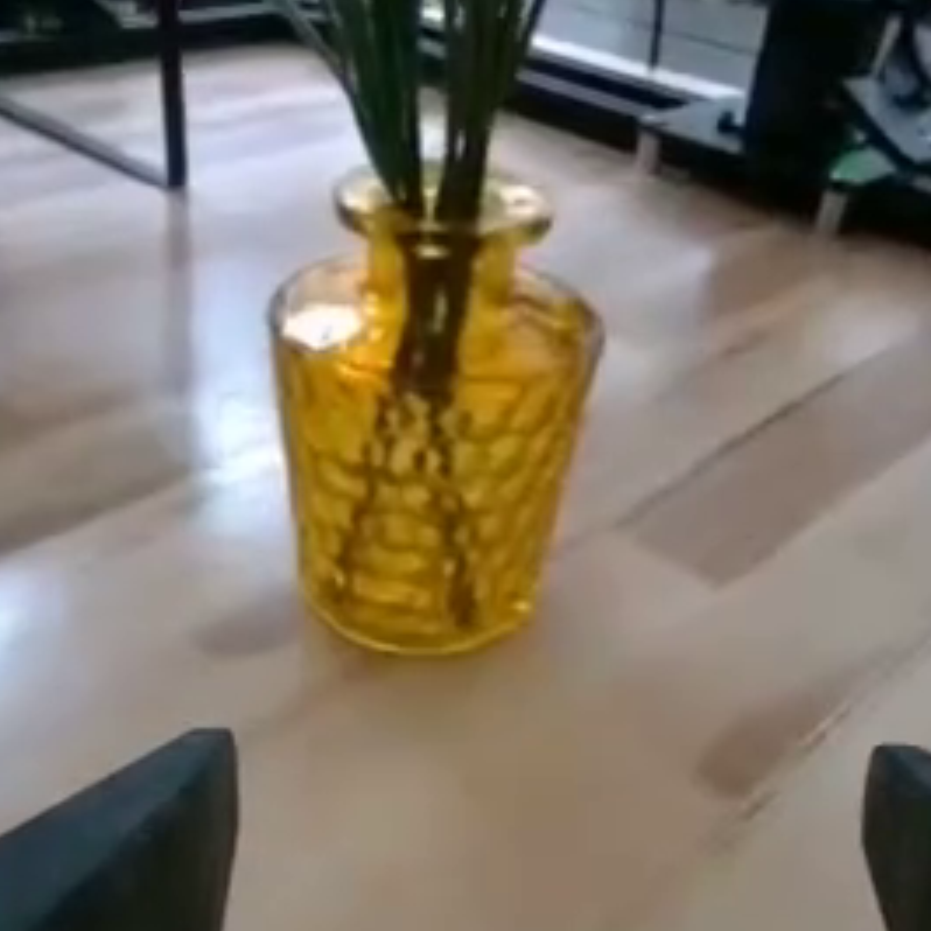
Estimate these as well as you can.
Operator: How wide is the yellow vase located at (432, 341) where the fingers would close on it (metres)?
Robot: 0.067 m.
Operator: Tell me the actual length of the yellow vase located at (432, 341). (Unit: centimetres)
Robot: 9.7 cm.
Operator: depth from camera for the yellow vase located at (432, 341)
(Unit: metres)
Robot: 0.233 m.
